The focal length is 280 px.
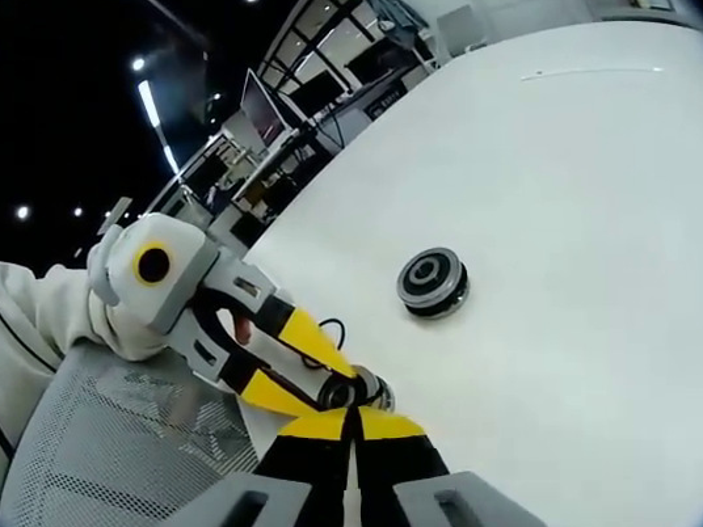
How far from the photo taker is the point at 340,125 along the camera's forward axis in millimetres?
2051

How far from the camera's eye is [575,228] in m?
0.122

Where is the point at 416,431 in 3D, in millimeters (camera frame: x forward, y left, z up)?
(77, -22, -55)

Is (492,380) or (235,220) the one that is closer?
(492,380)

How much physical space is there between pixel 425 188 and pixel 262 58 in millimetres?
5273

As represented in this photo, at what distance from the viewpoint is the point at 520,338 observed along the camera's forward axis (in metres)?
0.110

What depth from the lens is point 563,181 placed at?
0.484 feet

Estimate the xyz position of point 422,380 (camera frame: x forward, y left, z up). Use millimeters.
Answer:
(131, -37, -60)

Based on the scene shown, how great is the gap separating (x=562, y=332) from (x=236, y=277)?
19.1 cm

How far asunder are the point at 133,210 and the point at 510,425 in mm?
6356

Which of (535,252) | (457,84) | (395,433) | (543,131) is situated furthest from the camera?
(457,84)

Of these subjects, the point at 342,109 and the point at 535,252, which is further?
the point at 342,109

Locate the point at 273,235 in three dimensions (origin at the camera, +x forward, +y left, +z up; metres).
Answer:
(0.533, 0.153, 0.057)

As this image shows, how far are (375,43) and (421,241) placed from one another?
3522mm

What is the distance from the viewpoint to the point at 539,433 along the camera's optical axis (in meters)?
0.075

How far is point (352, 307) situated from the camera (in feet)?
0.703

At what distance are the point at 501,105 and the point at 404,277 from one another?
30.2 centimetres

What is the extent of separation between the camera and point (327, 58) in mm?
3435

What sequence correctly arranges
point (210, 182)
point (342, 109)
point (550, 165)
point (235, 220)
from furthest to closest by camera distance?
point (235, 220) > point (210, 182) > point (342, 109) > point (550, 165)

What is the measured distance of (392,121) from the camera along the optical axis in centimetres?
57.7

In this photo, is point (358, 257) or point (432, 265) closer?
point (432, 265)

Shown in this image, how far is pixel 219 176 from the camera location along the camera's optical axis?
3.376 metres
